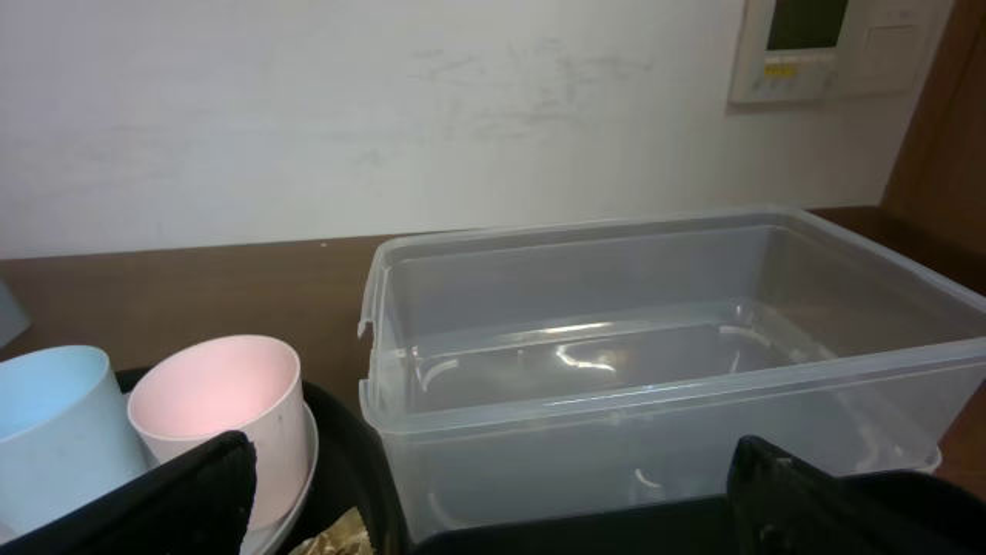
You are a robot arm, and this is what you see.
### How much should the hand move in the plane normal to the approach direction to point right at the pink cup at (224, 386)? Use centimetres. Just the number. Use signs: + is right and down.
(-14.8, 9.9)

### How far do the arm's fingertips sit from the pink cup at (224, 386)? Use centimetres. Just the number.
23.4

